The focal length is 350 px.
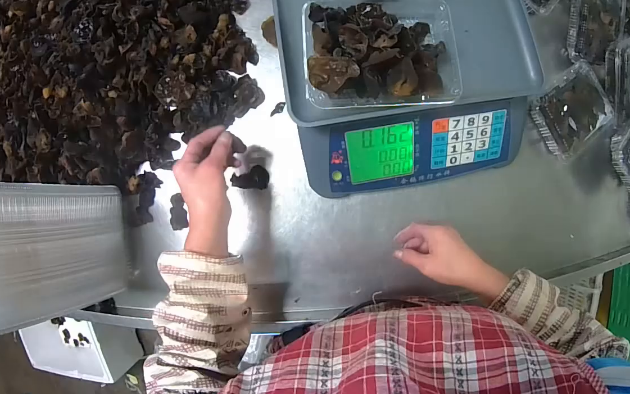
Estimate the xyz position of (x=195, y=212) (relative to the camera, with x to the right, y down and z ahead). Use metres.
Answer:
(-0.136, 0.019, 0.378)

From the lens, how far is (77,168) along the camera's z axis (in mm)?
445

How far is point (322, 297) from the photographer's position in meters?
0.518

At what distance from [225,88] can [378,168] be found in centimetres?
26.1

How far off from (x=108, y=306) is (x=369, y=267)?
479mm

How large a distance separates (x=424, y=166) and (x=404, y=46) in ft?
0.594

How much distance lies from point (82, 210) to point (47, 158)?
158 millimetres

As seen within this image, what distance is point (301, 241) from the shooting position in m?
0.521

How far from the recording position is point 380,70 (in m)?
0.343

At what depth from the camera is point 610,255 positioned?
0.479 m

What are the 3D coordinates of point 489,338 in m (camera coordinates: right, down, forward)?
(0.132, 0.114, 0.229)

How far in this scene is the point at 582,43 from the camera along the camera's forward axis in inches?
17.08

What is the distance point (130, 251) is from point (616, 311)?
3.958ft

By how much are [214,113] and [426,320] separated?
39.7 cm

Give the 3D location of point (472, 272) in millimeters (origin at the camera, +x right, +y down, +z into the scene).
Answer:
(190, 96, 384)

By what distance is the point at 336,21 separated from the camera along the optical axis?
342 millimetres

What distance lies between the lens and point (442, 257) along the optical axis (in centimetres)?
40.6

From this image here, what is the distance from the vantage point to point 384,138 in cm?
43.4
